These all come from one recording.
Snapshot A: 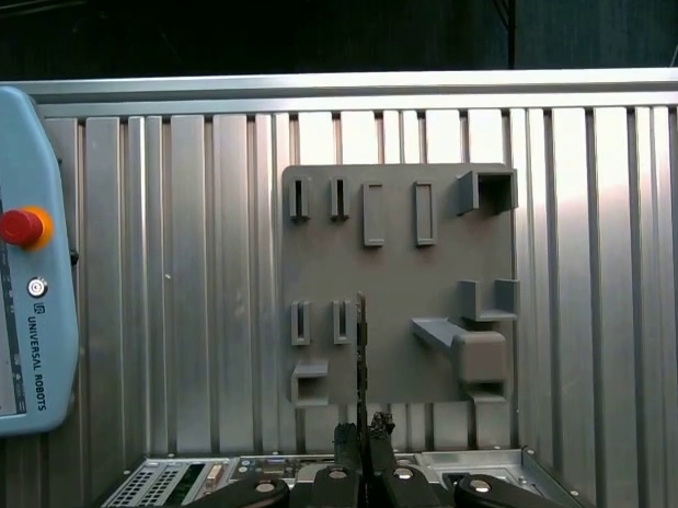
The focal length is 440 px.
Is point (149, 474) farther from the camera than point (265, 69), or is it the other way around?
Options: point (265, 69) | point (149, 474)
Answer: point (265, 69)
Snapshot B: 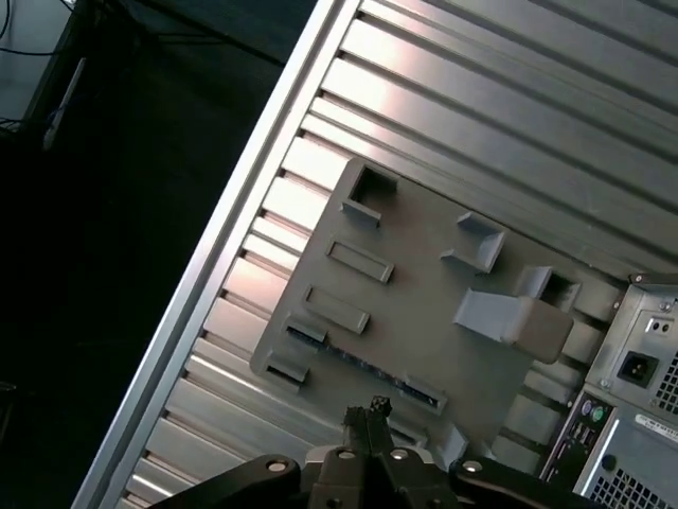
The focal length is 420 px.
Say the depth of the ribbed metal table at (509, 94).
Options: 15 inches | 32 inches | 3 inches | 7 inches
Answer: 15 inches
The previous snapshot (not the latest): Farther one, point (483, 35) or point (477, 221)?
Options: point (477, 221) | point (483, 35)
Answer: point (483, 35)
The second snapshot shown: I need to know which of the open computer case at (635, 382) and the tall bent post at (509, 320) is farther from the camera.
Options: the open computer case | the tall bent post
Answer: the open computer case
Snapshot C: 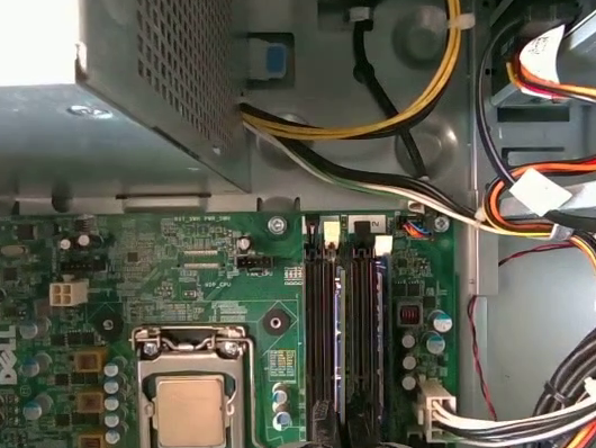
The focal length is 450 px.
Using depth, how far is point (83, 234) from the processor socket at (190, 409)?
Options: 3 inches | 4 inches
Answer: 4 inches
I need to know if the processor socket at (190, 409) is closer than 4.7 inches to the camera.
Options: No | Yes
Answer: No
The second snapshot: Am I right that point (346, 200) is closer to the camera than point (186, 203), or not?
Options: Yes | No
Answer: Yes
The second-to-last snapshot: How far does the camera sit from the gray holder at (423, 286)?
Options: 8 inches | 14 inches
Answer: 14 inches
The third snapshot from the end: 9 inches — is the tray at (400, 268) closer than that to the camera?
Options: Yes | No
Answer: No
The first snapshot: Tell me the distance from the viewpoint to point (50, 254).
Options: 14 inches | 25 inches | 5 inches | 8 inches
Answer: 14 inches
